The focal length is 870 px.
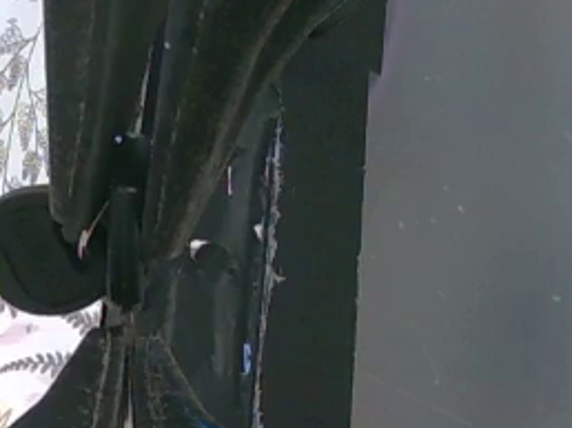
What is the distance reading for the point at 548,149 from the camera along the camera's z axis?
1.781 feet

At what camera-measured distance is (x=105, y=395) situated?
0.355 ft

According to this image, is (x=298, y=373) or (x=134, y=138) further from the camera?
(x=298, y=373)

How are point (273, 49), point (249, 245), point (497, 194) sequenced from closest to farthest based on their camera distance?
point (273, 49), point (249, 245), point (497, 194)

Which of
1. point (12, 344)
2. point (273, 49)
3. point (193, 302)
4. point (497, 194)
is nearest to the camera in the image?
point (273, 49)

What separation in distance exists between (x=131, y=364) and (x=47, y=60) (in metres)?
0.05

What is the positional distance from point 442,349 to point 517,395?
0.212ft

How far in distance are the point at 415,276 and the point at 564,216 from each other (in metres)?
0.14

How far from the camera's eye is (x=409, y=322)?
434 millimetres

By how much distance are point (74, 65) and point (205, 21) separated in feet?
0.06

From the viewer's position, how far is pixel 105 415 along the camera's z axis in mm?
101

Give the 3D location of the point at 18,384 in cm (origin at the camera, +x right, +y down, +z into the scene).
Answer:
(-9.2, 5.9, 29.0)

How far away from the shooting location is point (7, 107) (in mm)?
307

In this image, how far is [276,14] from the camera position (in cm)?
9.5

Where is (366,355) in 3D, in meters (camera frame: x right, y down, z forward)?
(0.036, 0.065, 0.410)

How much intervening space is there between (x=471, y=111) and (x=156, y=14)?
1.330 feet

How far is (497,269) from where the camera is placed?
48.9 centimetres

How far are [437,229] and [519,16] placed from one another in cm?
16.3

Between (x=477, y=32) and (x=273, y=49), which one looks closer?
(x=273, y=49)

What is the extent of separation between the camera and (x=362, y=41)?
0.45m

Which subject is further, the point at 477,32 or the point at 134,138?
the point at 477,32

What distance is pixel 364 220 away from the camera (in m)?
0.42

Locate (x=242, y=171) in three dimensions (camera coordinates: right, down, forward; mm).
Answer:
(-19, -18, 379)
